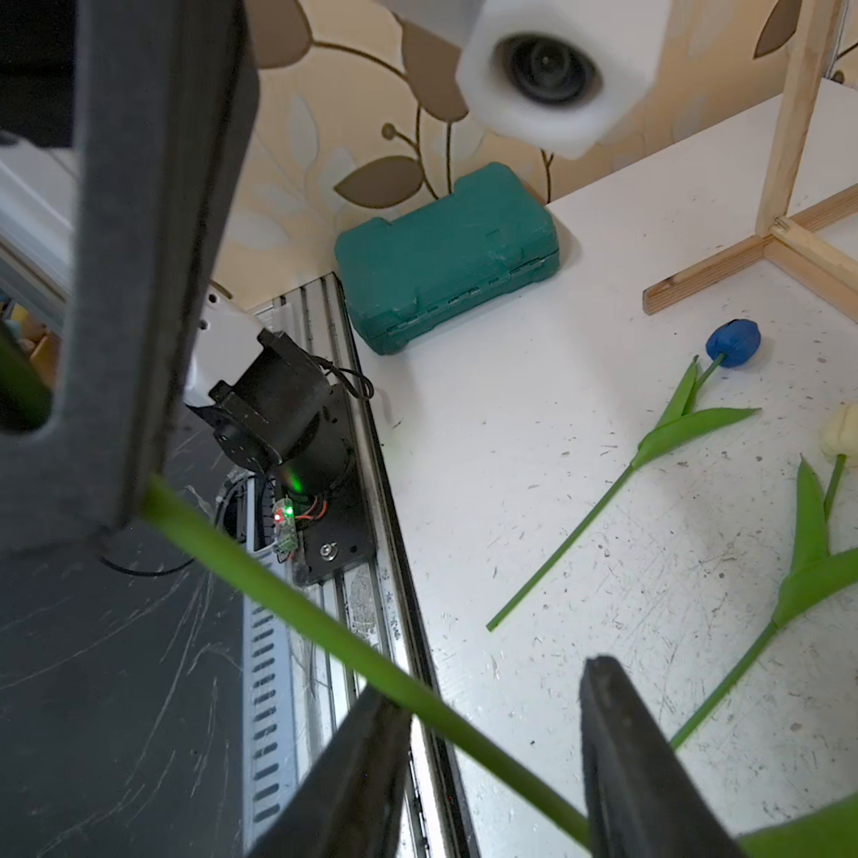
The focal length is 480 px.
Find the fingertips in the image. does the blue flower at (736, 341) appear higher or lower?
Higher.
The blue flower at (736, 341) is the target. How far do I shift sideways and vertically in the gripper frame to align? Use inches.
8.0 inches right, 1.4 inches down.
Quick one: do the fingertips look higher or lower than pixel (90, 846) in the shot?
Higher.
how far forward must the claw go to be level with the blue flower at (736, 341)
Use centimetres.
32.3 centimetres.
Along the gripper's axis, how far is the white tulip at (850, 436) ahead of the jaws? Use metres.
0.242 metres.
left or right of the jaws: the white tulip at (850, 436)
Right.
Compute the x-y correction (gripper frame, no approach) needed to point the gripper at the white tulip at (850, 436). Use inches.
10.1 inches right, 3.0 inches down.
